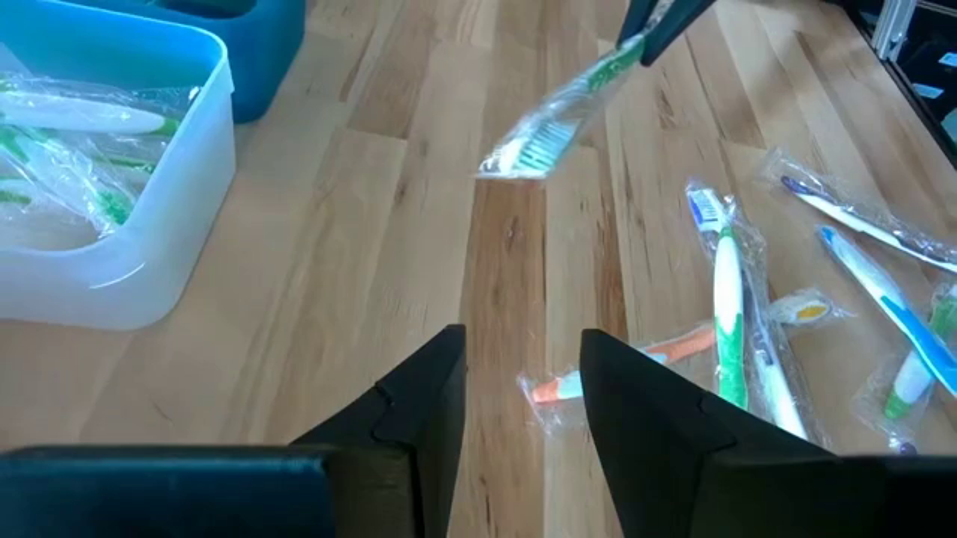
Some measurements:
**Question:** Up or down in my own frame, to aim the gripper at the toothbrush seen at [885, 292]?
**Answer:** Down.

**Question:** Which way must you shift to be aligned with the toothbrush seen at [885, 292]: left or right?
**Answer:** Right.

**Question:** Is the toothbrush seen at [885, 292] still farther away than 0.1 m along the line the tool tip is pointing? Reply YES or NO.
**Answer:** YES.

